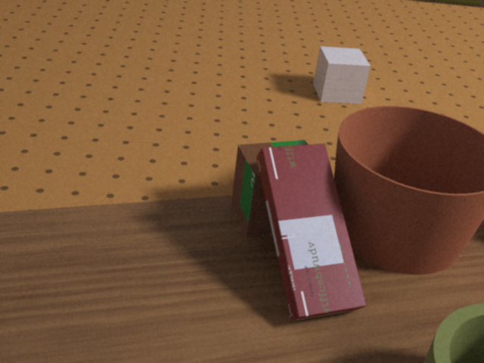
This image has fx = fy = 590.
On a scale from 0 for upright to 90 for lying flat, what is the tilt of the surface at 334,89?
0 deg

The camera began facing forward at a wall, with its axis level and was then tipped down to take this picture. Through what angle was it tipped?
34 deg

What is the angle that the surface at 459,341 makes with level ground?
90 deg

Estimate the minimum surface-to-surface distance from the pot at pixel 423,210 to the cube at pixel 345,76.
5.9 inches

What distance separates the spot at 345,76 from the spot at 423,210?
10.3 inches

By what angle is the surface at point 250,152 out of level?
0 deg

